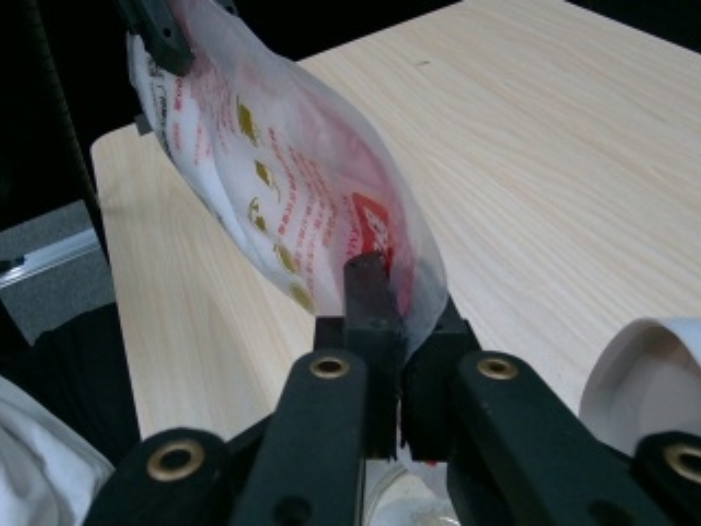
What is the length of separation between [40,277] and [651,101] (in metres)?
1.418

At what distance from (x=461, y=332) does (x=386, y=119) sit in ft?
1.386

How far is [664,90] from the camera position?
44.4cm

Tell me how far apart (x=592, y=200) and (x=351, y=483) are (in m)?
0.376

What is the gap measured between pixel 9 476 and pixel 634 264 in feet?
1.452

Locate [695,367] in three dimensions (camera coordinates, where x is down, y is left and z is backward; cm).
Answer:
(2.4, -7.9, -10.9)

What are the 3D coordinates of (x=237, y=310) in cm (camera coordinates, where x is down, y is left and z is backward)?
(3.5, 8.3, -34.9)

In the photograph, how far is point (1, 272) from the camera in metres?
1.294

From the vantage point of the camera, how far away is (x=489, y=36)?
55.6cm

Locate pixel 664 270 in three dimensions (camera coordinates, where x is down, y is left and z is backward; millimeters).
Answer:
(5, -211, -320)

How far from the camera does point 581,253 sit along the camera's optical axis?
33.9cm

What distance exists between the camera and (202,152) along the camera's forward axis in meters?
0.182

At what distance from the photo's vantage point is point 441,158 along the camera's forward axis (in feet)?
1.398

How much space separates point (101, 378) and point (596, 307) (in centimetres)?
40.2

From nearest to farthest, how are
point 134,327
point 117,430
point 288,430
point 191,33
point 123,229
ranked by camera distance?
point 288,430
point 191,33
point 134,327
point 117,430
point 123,229

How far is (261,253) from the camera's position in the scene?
0.178 meters

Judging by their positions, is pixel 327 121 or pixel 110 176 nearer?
pixel 327 121

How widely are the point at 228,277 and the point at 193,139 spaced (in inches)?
7.92

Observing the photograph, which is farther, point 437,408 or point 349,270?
point 349,270

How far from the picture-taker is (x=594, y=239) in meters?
0.344

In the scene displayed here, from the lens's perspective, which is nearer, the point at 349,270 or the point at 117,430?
the point at 349,270

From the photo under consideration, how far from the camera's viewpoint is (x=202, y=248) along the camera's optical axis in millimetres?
397

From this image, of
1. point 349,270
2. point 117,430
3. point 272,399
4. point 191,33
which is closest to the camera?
point 349,270
